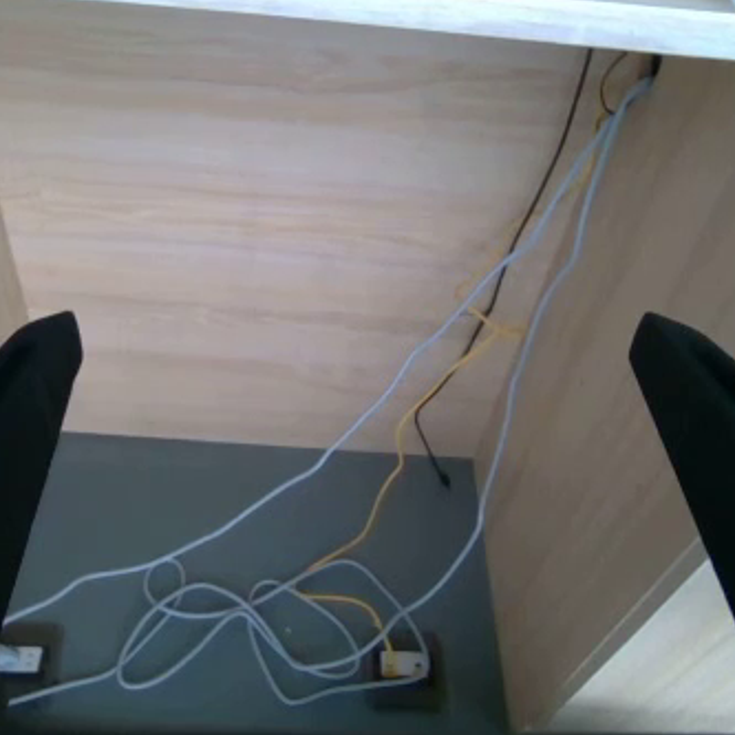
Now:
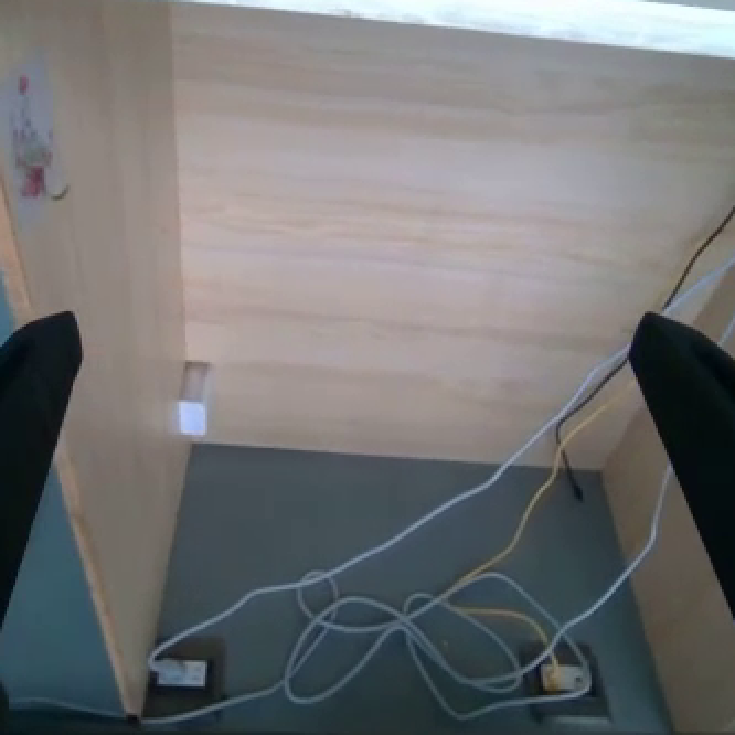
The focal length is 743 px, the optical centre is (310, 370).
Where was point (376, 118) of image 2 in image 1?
[167, 100]
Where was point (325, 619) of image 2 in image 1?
[167, 605]
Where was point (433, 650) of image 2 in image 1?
[272, 635]
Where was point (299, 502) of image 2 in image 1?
[158, 488]
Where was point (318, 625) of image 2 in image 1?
[159, 612]
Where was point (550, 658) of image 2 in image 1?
[384, 643]
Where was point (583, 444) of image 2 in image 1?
[448, 431]
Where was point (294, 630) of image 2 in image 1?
[134, 616]
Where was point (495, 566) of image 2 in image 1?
[347, 552]
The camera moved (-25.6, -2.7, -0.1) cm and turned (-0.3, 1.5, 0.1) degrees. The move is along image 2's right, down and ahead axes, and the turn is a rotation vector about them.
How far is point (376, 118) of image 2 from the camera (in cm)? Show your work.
Match in image 1: (167, 100)
Lens distortion: small
Without the rotation = (167, 100) rotated by (0.3, -1.5, -0.1) degrees = (146, 94)
Disparity in x = 146 - 376 = -230 px
Pixels from centre = 146 - 310 = -164 px
Depth = (focal length · move right - pixels from centre · move ahead) / disparity = (743 · (-25.6) - (-164) · (-0.1)) / (-230) = (-19020.8 - 16.4) / (-230) = -19037.2 / (-230) = 82.8 cm
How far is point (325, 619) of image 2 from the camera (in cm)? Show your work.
Match in image 1: (167, 605)
Lens distortion: small
Without the rotation = (167, 605) rotated by (0.3, -1.5, -0.1) degrees = (147, 602)
Disparity in x = 147 - 325 = -178 px
Pixels from centre = 147 - 310 = -163 px
Depth = (focal length · move right - pixels from centre · move ahead) / disparity = (743 · (-25.6) - (-163) · (-0.1)) / (-178) = (-19020.8 - 16.3) / (-178) = -19037.1 / (-178) = 106.9 cm
